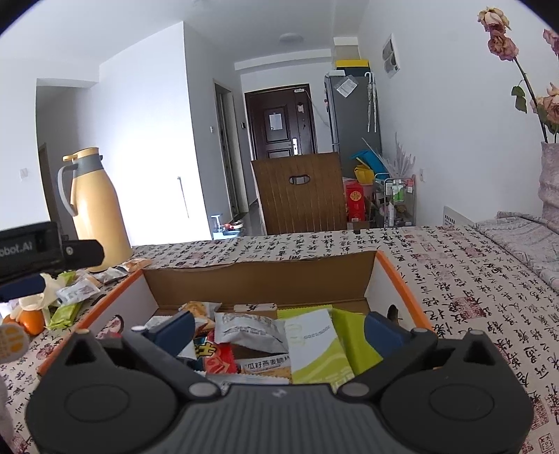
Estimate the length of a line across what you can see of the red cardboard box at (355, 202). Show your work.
Real size ≈ 29.0 cm
Edges: (354, 182), (357, 221)
Size in the image = √((357 − 354)² + (221 − 182)²) = 39 px
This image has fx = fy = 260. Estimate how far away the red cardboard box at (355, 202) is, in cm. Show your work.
Distance = focal length × real size / size in the image = 260 × 29.0 / 39 = 193.3 cm
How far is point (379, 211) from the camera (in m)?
2.01
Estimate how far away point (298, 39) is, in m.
2.93
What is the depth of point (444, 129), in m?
1.12
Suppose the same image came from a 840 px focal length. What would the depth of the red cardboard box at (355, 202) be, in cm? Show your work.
Distance = focal length × real size / size in the image = 840 × 29.0 / 39 = 624.6 cm
